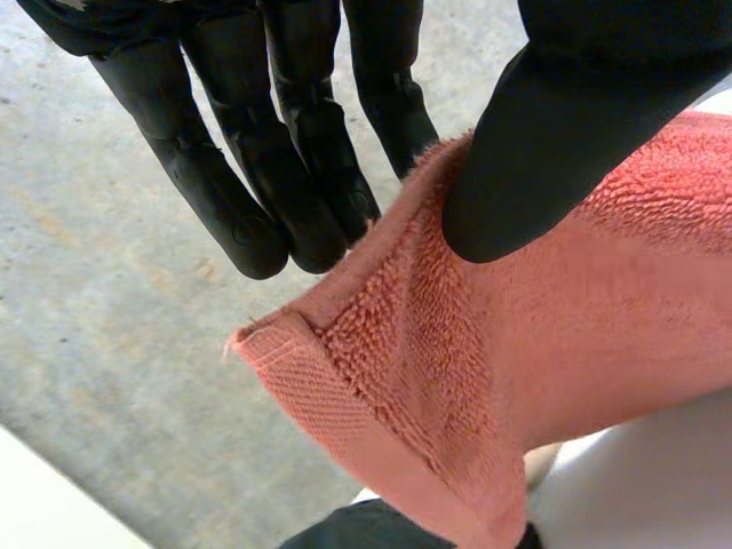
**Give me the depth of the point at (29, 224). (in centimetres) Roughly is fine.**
around 59 cm

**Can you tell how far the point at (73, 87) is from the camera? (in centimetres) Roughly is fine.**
around 60 cm

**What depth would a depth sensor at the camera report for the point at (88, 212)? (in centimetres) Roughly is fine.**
around 61 cm

